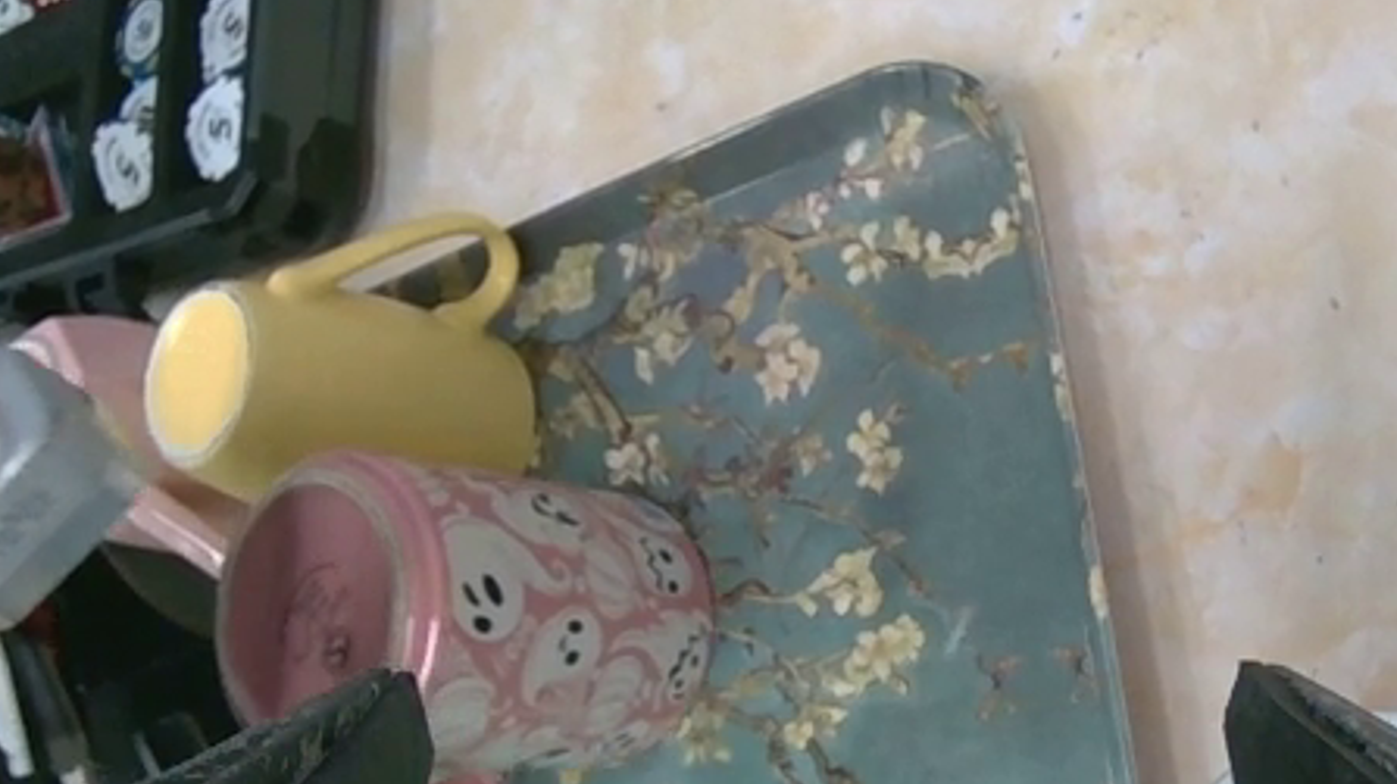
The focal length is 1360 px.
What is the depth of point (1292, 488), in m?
0.34
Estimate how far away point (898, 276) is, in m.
0.41
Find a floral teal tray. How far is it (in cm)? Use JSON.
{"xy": [911, 370], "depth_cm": 40.0}
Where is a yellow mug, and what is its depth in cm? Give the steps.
Pixel: (332, 370)
Edges: (146, 378), (503, 340)
Size in pixels = sqrt((503 - 146)^2 + (378 - 340)^2) = 359 px
True size: about 11.3 cm
Distance = focal length * true size / size in pixels = 1360 * 11.3 / 359 = 42.8 cm
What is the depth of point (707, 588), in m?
0.42
